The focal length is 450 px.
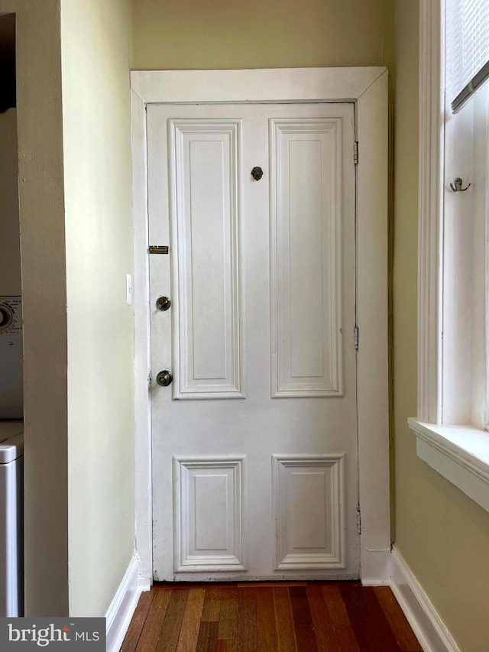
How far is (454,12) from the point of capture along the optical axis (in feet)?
4.52

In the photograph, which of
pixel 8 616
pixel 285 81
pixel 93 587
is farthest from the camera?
pixel 285 81

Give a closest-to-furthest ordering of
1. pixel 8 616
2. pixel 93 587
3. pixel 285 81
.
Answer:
pixel 8 616, pixel 93 587, pixel 285 81

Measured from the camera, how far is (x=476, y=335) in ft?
4.49

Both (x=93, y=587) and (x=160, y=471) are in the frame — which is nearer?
(x=93, y=587)

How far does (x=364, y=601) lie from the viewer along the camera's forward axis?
5.71 feet

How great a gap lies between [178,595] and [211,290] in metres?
1.23

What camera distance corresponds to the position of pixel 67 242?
45.3 inches

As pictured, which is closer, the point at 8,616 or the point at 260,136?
the point at 8,616

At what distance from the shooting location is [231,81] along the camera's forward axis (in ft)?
5.97

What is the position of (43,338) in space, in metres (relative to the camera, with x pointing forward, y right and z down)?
(1.14, -0.51, 0.03)

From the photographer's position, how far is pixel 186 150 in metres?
1.86

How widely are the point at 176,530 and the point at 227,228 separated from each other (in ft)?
4.17

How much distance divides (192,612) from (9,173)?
168cm

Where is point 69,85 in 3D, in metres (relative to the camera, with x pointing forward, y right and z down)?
(1.18, -0.46, -0.63)

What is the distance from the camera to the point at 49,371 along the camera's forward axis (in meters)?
1.14

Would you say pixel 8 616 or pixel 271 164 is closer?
pixel 8 616

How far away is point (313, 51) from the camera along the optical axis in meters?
1.84

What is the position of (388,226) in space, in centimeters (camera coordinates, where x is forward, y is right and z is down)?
(185, 59, -41)

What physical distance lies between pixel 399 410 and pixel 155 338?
1034 millimetres

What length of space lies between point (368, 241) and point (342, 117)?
523 mm

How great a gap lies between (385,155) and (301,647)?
6.04ft

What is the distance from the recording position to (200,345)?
1.88 metres
